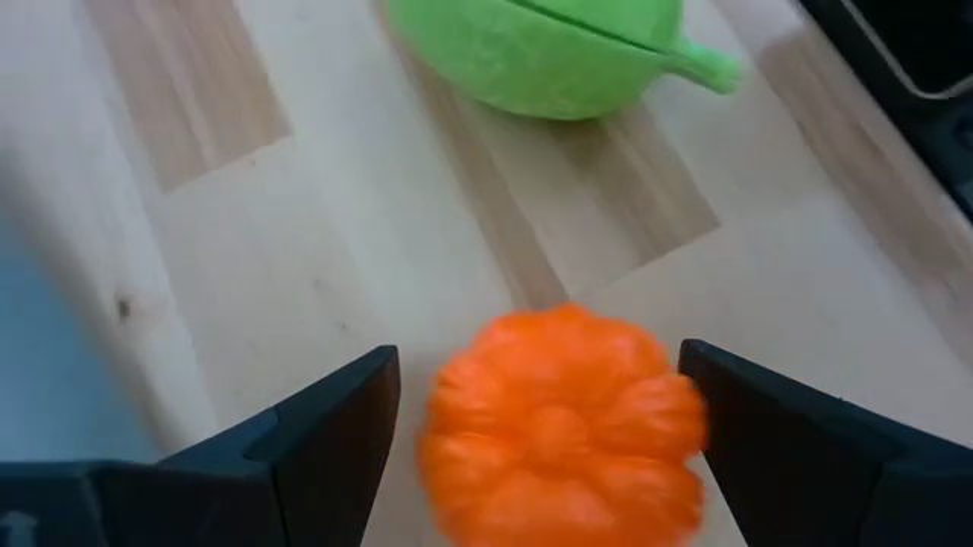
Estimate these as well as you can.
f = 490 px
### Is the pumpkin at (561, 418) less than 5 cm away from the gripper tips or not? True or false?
True.

